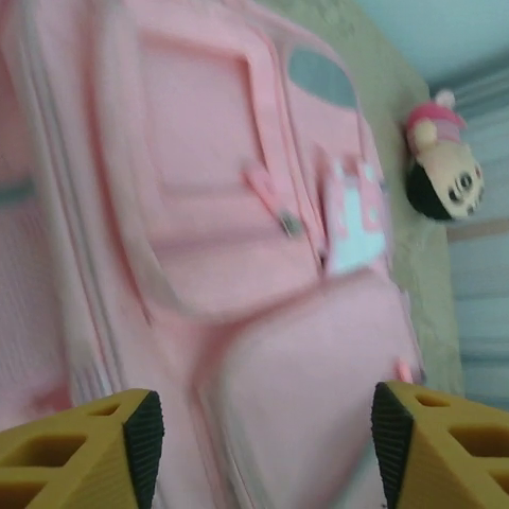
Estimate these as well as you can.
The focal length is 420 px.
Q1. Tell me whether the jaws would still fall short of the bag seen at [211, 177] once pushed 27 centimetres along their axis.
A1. No.

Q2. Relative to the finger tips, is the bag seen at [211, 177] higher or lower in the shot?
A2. In the shot, the bag seen at [211, 177] appears higher than the finger tips.

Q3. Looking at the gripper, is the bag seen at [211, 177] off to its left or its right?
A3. That's left.

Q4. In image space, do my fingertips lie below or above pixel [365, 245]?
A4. In the shot, the fingertips are below pixel [365, 245].

